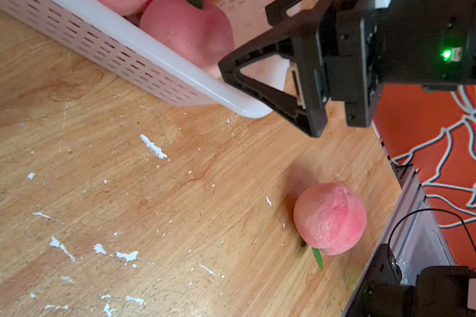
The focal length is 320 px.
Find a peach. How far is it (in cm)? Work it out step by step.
Location: (329, 211)
Endpoints: (304, 191), (356, 243)
Span in pixels = √((356 - 304)² + (243 - 191)²) = 74 px
Physical span ≈ 8.4 cm
Depth = focal length · physical span / span in pixels = 320 · 8.4 / 74 = 36.3 cm
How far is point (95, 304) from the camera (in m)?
0.238
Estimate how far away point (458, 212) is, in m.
0.673
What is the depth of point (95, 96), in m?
0.262
